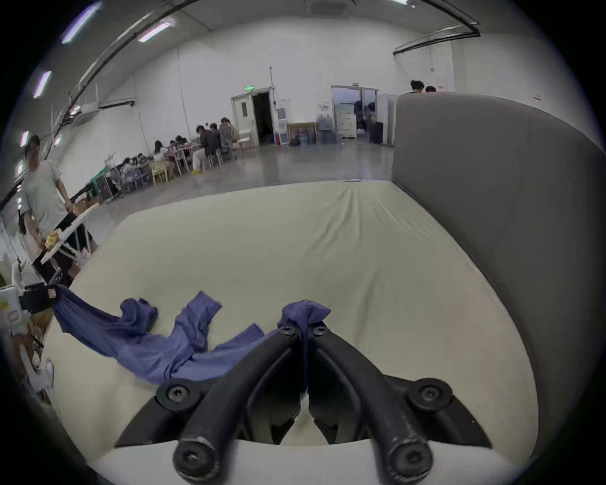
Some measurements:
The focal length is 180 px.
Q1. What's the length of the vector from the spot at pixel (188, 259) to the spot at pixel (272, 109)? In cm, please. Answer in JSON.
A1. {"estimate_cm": 647.7}

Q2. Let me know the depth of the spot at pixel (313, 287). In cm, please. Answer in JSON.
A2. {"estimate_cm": 41.8}

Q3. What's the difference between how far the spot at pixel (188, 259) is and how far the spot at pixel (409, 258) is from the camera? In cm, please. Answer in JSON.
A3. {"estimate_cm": 7.5}

